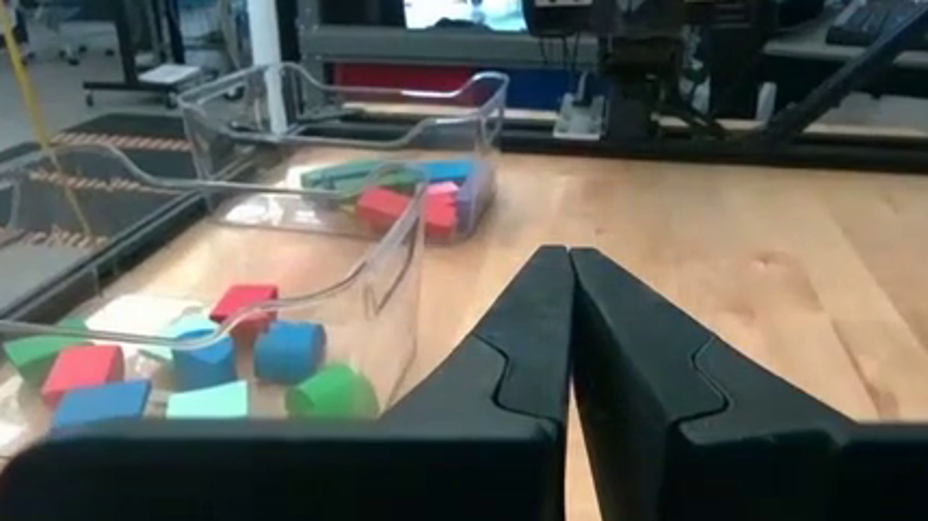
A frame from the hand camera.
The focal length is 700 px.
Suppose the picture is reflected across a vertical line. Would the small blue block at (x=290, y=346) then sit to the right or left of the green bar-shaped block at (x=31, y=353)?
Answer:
Left
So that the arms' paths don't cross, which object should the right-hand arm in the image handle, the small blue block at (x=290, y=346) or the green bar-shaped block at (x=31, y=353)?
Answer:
The small blue block
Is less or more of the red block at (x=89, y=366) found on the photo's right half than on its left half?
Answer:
Less
